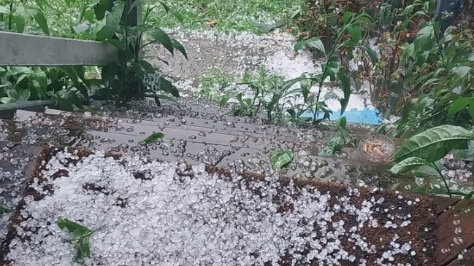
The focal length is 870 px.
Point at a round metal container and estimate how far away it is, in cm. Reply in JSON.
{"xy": [377, 148], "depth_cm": 238.5}
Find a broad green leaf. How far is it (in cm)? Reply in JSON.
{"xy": [408, 165], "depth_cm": 204.7}
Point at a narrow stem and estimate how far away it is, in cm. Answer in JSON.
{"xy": [327, 63], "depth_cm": 278.8}
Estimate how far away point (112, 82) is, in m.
2.93
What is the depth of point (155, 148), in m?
2.22
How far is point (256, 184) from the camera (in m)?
2.11
